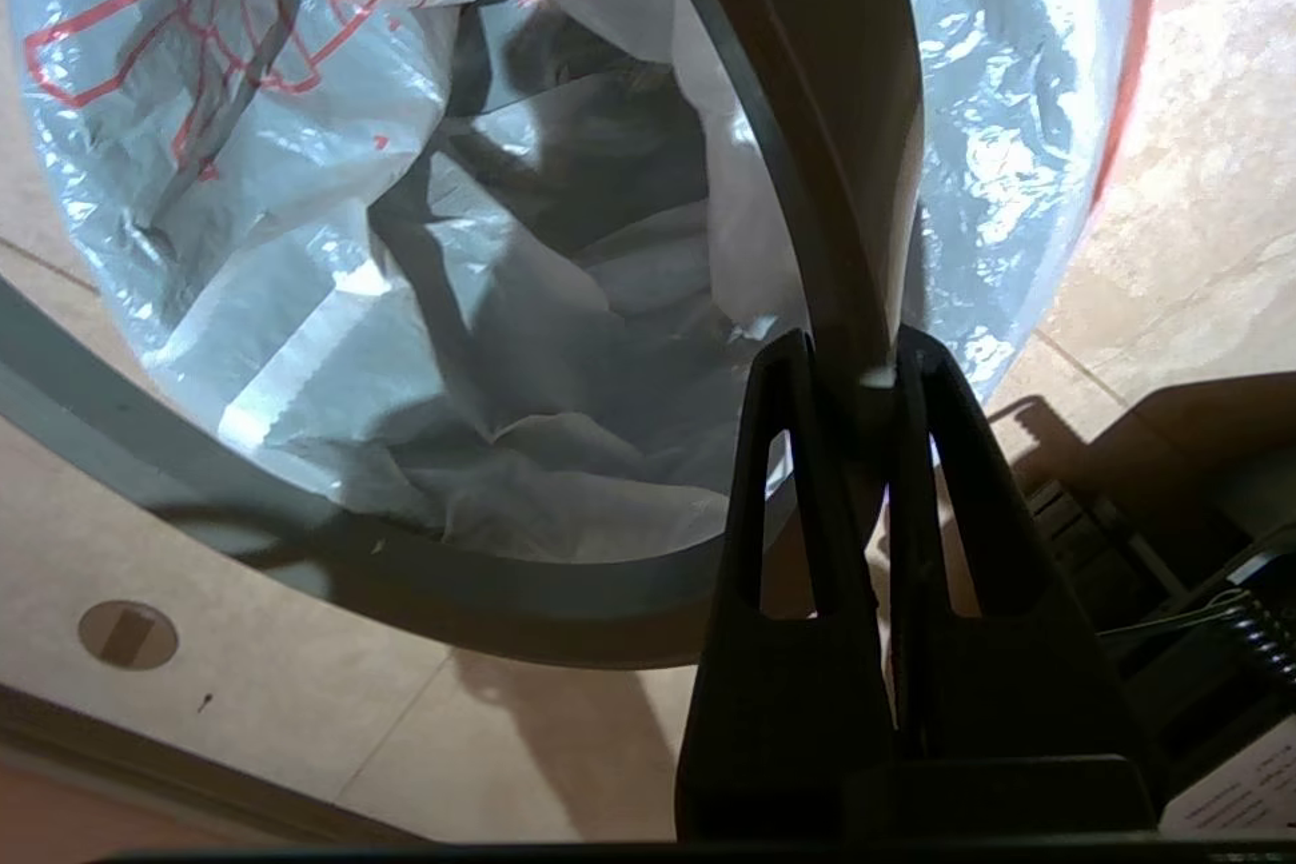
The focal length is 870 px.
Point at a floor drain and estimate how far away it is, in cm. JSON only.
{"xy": [128, 634], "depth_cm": 57.3}
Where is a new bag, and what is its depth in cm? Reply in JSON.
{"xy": [453, 302], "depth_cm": 27.8}
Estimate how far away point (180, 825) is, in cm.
59.8
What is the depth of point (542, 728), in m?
0.65
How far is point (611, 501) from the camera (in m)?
0.23
